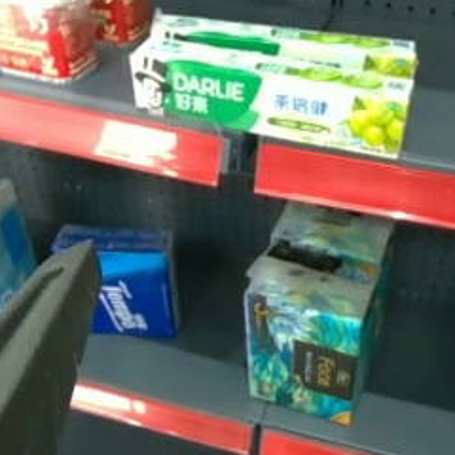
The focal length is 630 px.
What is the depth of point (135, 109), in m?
0.512
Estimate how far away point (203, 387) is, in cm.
81.6
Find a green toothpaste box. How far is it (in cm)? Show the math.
Pixel: (357, 54)
Opposite edges: (154, 27), (416, 60)
Apparent span = sqrt((416 - 154)^2 + (60 - 27)^2) = 264 px
True span: about 22.0 cm
Depth = focal length * true span / apparent span = 630 * 22.0 / 264 = 52.5 cm
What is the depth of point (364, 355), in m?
0.730
